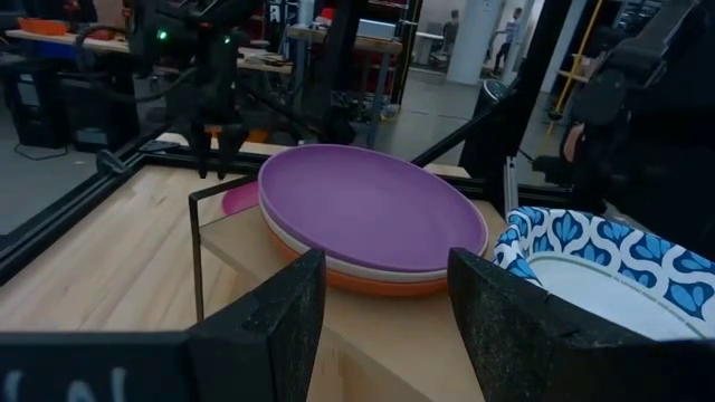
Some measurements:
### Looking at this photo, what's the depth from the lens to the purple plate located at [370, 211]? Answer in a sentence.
The purple plate located at [370, 211] appears at a camera distance of 0.345 metres.

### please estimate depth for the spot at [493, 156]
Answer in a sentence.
The camera is separated from the spot at [493, 156] by 0.802 metres.

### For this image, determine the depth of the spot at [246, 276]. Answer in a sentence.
The picture puts the spot at [246, 276] at a depth of 0.288 metres.

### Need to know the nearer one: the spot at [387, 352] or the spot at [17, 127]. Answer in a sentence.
Of the spot at [17, 127] and the spot at [387, 352], the one nearer the lens is the spot at [387, 352].

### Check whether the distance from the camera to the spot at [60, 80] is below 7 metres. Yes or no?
yes

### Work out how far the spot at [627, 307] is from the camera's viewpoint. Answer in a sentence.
The depth of the spot at [627, 307] is 0.271 metres.

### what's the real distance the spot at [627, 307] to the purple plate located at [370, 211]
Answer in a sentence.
Taking depth into account, the spot at [627, 307] and the purple plate located at [370, 211] are 0.219 metres apart.

